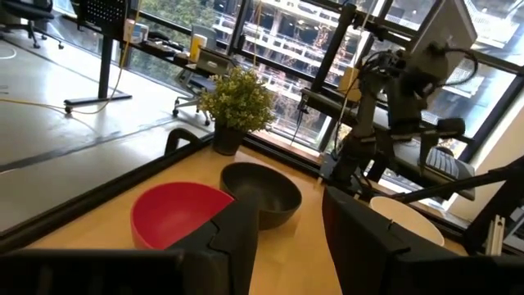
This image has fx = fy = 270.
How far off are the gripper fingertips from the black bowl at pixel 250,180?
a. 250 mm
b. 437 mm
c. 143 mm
b
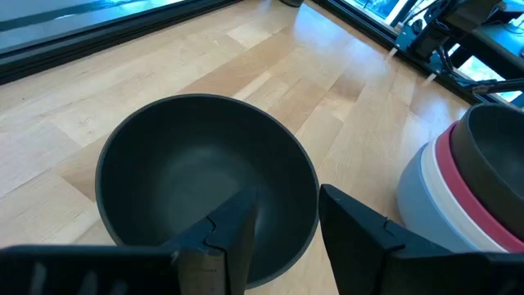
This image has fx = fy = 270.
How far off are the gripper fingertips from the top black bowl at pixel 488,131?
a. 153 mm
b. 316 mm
b
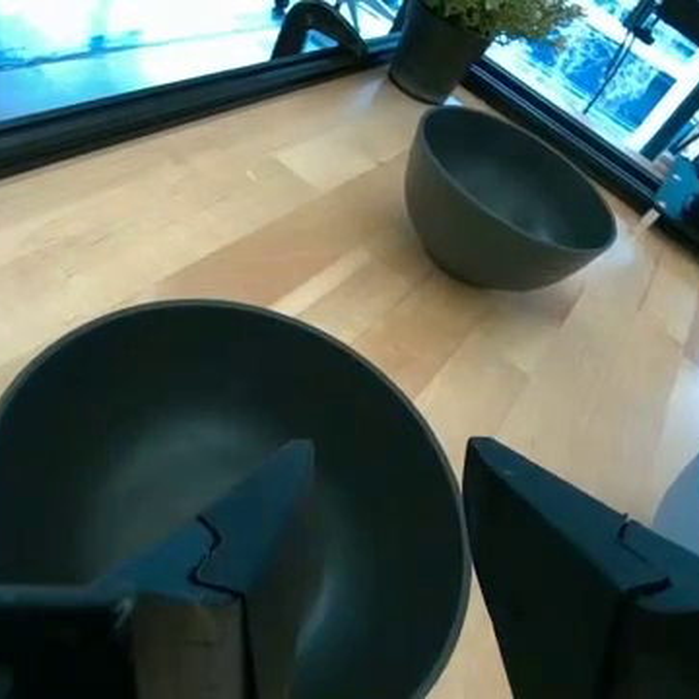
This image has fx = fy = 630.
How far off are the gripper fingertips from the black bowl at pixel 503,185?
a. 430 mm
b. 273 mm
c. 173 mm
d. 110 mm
a
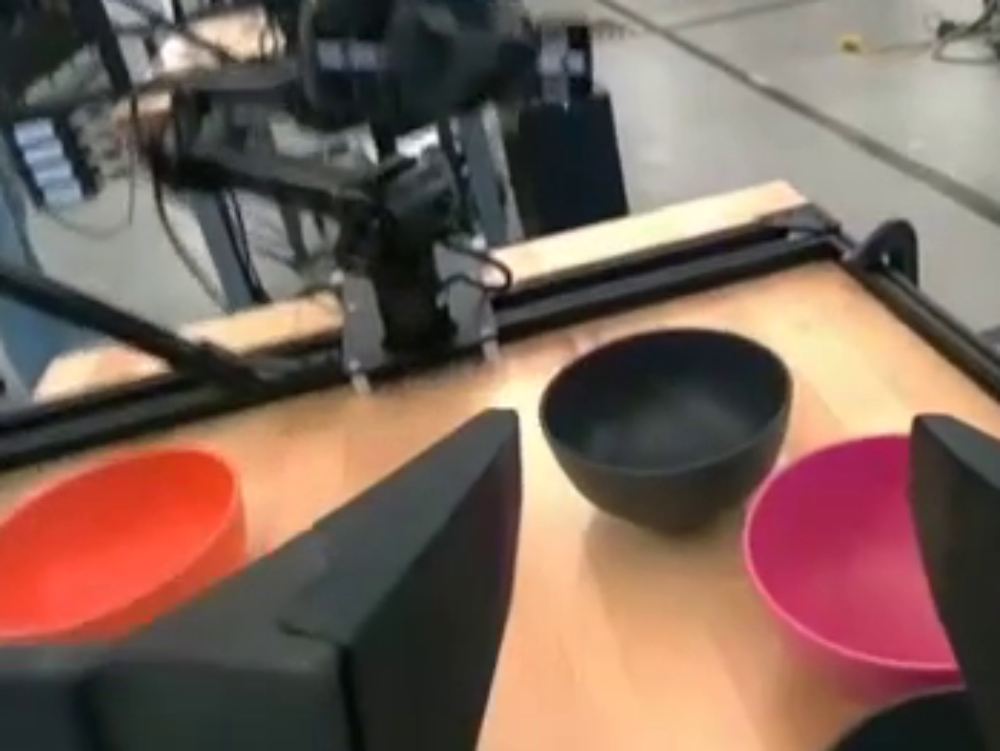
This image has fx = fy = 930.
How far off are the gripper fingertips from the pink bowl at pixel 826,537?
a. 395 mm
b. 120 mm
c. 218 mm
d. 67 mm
a
